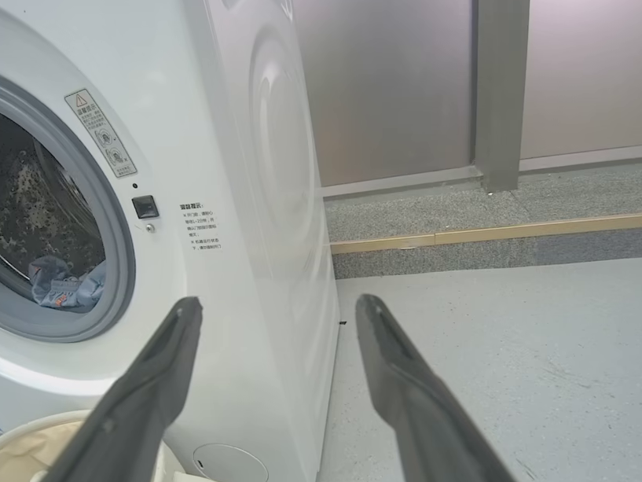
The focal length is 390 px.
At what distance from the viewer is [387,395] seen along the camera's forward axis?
0.285ft

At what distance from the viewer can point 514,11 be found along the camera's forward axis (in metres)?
0.987

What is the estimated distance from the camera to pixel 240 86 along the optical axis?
371 millimetres

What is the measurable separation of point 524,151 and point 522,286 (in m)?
0.452

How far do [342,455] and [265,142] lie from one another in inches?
19.85

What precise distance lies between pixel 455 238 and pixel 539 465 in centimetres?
55.6

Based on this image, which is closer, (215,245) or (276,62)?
(215,245)

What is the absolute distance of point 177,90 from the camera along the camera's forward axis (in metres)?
0.299

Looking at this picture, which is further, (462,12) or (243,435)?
(462,12)

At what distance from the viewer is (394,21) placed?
3.470 feet

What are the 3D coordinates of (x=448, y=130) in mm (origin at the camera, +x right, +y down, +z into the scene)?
(370, -323, 1185)

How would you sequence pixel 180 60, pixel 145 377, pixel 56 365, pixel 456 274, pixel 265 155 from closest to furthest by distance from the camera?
1. pixel 145 377
2. pixel 180 60
3. pixel 265 155
4. pixel 56 365
5. pixel 456 274

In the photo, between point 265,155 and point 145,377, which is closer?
point 145,377

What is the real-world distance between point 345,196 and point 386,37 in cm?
46.4

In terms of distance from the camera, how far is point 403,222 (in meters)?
1.087

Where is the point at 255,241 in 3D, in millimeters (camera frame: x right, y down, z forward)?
(-67, 0, 387)

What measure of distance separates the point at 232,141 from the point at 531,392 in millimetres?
663

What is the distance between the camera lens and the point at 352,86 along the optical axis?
1136mm

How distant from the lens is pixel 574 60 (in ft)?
3.505

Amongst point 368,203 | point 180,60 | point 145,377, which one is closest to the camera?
point 145,377

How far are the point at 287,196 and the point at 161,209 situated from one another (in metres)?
0.186

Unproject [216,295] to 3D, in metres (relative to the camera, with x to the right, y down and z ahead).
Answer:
(-0.107, 0.055, 0.384)

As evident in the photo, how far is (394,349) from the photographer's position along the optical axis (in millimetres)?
90
